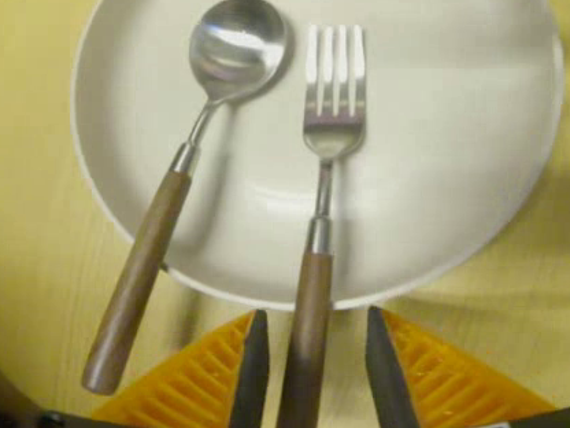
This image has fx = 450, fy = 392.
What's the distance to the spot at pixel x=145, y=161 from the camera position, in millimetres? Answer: Somewhere near 196 millimetres.
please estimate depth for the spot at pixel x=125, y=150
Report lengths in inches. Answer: Depth: 7.7 inches.
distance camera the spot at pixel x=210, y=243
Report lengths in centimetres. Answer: 18.8 centimetres, roughly.
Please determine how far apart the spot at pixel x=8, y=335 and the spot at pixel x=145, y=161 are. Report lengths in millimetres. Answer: About 158 millimetres, straight-line.
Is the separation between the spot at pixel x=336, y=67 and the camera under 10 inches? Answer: yes
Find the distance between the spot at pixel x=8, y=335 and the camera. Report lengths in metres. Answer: Maybe 0.226 metres.
